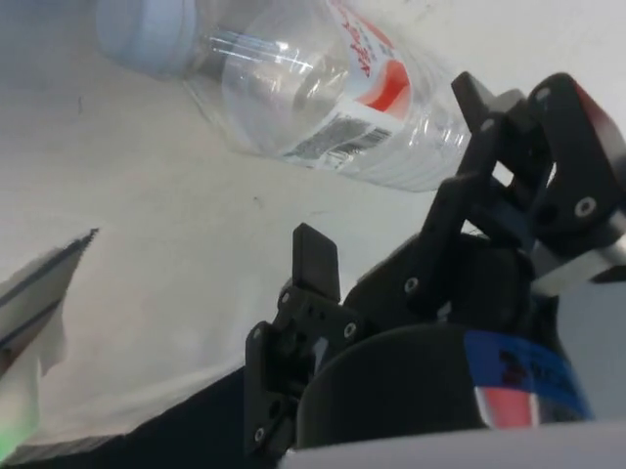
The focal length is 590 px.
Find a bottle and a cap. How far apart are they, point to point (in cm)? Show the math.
Bottle: at (300, 80), depth ≈ 22.2 cm
Cap: at (147, 34), depth ≈ 18.3 cm
Gap across the image ≈ 4.6 cm
Depth gap = 22.2 − 18.3 = 3.9 cm
Straight-line distance = √(gap across the image² + depth gap²) = √(4.6² + 3.9²) = 6.0 cm
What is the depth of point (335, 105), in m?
0.226
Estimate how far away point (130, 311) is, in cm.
47.9
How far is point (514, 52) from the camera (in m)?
0.365
